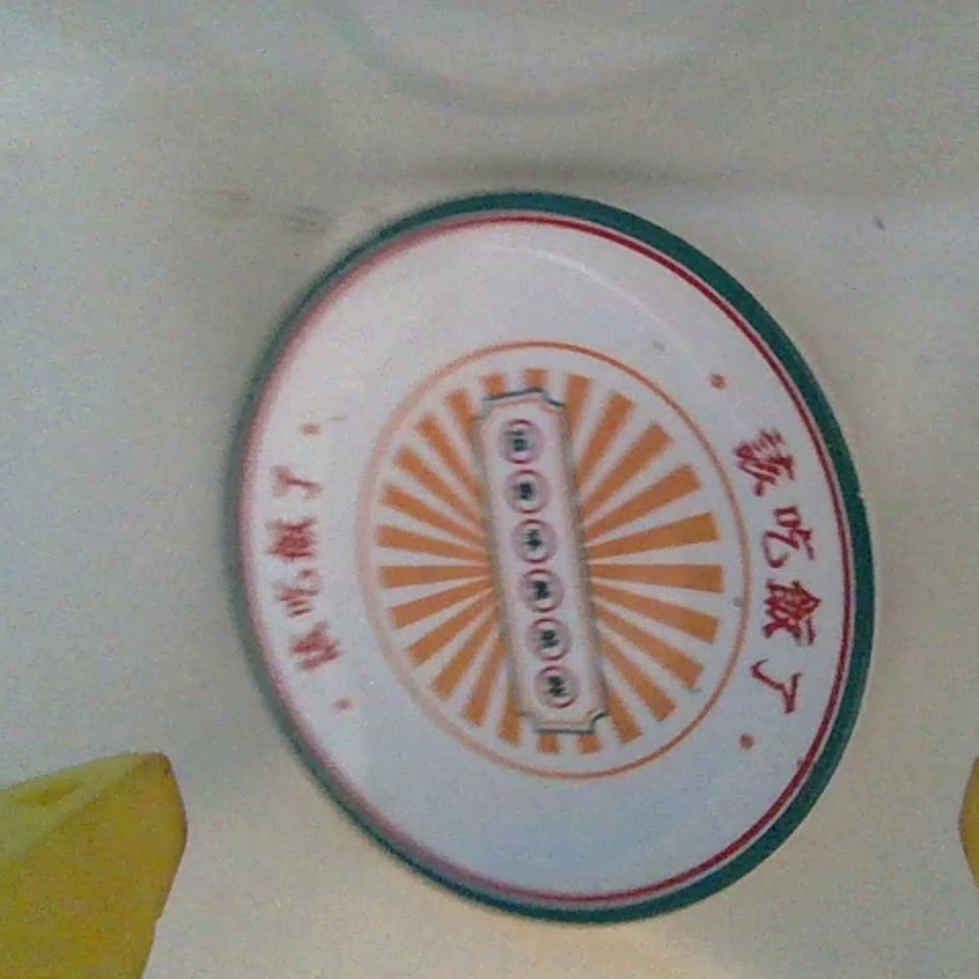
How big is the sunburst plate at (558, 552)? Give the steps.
True span: about 18.4 cm
Edge pixels: (551, 195), (551, 916)
Span in pixels = 916 - 195 = 721 px
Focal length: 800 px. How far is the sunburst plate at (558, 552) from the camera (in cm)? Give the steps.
Depth = focal length * true span / span in pixels = 800 * 18.4 / 721 = 20.4 cm
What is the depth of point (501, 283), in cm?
20.1
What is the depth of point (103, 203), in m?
0.286
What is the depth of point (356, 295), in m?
0.219
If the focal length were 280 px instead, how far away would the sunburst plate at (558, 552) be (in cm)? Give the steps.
Depth = focal length * true span / span in pixels = 280 * 18.4 / 721 = 7.1 cm
